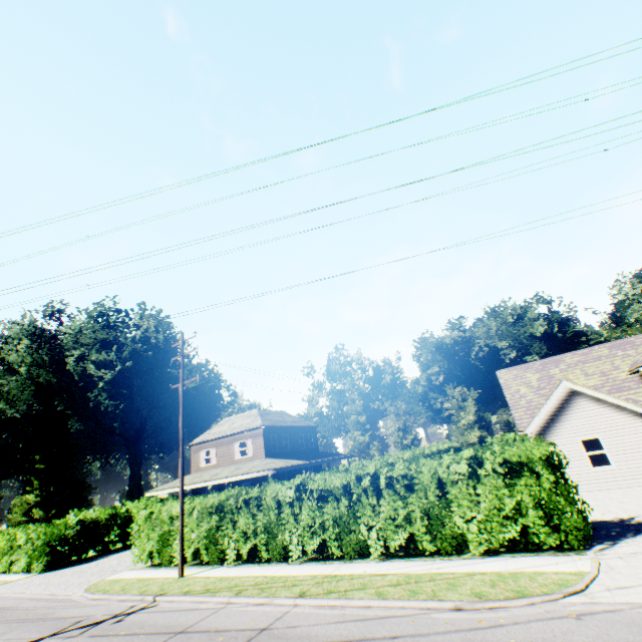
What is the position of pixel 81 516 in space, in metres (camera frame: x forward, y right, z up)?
(25.50, -19.01, -15.50)

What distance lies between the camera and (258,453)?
1220 inches

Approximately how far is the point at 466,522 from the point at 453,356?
1976 inches

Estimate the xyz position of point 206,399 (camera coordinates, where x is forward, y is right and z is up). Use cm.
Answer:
(5269, -1885, -1292)

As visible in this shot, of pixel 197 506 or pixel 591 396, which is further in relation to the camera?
pixel 591 396

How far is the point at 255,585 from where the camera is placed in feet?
38.2

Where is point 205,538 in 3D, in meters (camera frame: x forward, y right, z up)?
(16.09, -5.81, -10.89)

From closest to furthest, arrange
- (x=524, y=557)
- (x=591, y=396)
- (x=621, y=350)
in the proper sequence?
1. (x=524, y=557)
2. (x=591, y=396)
3. (x=621, y=350)

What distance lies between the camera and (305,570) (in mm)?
12297

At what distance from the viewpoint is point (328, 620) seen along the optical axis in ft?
27.3

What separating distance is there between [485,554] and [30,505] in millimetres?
61925

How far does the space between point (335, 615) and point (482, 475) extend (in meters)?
6.30

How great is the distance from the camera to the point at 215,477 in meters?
29.2

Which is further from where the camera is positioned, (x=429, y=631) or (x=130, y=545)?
(x=130, y=545)

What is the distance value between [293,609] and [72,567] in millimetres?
22931

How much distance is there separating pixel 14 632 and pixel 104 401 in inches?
1700

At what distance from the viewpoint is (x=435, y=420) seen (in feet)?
193

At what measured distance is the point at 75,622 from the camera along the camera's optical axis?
37.9 feet

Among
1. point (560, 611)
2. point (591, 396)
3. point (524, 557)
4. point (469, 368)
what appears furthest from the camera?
point (469, 368)

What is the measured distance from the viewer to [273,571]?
1291 cm

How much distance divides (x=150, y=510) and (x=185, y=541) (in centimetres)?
323

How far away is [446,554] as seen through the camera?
1152 centimetres

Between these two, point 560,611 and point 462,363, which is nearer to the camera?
point 560,611
